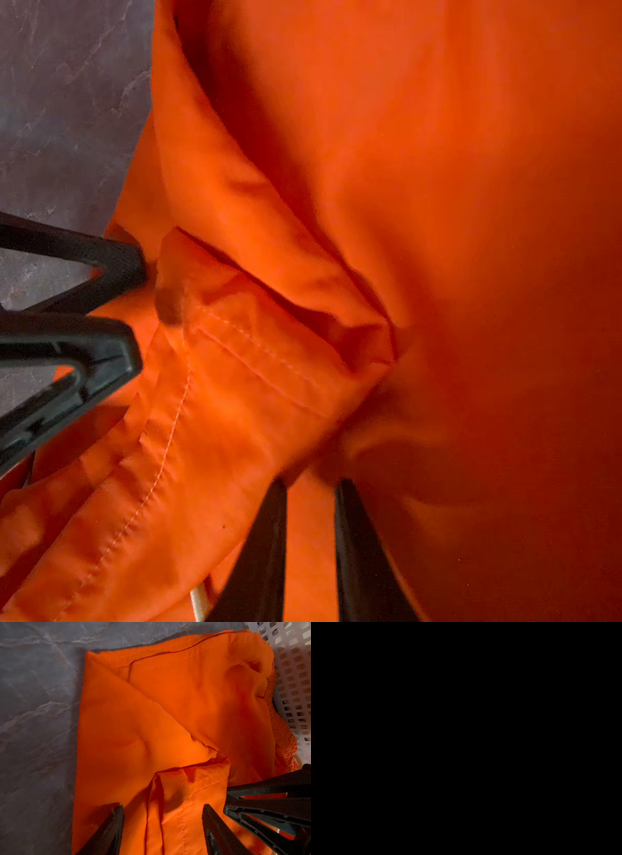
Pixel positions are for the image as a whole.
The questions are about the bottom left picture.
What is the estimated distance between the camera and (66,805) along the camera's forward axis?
92 millimetres

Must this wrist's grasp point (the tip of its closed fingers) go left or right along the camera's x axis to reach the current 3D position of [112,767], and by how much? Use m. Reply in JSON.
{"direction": "left", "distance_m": 0.035}

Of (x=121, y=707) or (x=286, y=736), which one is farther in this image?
(x=286, y=736)

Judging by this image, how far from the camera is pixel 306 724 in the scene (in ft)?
0.594

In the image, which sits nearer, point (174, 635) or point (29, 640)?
point (29, 640)

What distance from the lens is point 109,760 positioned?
3.69 inches

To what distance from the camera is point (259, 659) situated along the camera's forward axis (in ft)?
0.452

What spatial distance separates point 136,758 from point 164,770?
25 millimetres

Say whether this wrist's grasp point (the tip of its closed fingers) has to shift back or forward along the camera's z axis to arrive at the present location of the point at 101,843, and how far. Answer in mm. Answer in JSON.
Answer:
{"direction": "back", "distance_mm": 29}

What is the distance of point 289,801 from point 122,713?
14.8cm

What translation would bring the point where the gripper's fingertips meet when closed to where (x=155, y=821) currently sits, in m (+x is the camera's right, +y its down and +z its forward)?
(-0.004, 0.011, 0.011)

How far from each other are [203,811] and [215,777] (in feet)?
0.124

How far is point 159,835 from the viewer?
0.106 m

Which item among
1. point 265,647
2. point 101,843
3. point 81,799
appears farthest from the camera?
point 265,647

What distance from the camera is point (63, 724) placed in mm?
94

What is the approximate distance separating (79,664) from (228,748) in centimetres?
16.2

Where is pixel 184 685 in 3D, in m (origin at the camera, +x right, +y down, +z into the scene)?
(0.029, -0.050, 0.130)

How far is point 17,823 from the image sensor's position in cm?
8.2

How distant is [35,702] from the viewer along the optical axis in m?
0.089

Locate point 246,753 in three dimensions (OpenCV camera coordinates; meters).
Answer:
(0.111, 0.017, 0.154)

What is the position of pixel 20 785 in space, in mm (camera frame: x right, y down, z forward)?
(-80, 26, 83)

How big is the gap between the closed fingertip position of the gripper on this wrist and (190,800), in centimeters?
2.7

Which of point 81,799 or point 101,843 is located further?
point 81,799

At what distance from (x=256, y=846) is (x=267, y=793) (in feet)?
0.227

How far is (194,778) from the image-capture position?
4.38 inches

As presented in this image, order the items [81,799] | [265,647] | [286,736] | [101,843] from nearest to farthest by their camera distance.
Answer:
[101,843] < [81,799] < [265,647] < [286,736]

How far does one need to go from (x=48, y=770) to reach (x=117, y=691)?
0.066m
